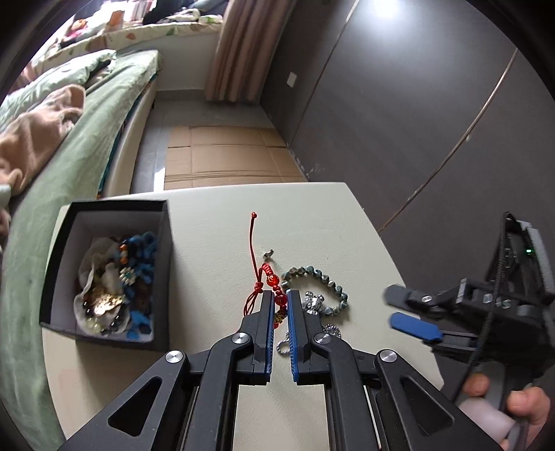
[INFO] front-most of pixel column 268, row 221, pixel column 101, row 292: pixel column 101, row 292
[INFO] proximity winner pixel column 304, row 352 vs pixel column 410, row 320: pixel column 304, row 352
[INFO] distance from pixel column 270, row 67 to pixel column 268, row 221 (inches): 63
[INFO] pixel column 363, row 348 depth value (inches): 8
